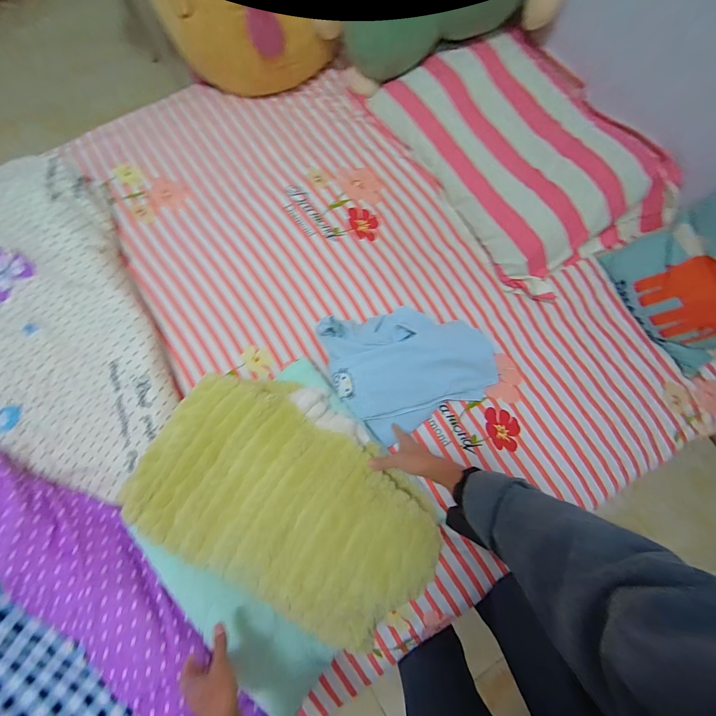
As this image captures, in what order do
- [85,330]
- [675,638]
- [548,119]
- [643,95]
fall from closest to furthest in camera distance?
[675,638], [85,330], [548,119], [643,95]

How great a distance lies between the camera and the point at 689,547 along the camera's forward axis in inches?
39.95

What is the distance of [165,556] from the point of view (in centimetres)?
54.3

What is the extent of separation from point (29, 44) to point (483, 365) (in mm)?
2324

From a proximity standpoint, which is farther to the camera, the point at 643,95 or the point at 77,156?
the point at 643,95

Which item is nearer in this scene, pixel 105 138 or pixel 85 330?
pixel 85 330

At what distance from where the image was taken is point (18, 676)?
557 mm

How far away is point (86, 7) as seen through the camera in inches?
53.03

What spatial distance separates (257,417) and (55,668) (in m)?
0.558

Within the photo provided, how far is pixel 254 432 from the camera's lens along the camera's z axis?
55.0 cm

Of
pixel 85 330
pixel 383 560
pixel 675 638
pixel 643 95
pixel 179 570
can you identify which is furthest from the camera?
pixel 643 95

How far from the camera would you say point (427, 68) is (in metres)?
0.835

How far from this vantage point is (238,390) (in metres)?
0.580

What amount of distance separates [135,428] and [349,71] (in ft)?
3.571

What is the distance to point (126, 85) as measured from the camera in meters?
1.414

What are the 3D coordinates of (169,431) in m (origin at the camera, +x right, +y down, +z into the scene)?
(-0.334, 0.129, 0.566)

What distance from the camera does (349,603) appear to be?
0.490 metres

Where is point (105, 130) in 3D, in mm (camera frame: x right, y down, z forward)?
(-693, -625, 878)

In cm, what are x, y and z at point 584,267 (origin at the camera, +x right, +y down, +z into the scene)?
(56.0, -22.2, 79.0)

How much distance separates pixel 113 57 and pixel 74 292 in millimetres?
1446

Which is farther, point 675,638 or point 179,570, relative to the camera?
point 179,570

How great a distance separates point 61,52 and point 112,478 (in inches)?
76.42

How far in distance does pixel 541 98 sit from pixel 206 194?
0.892 meters
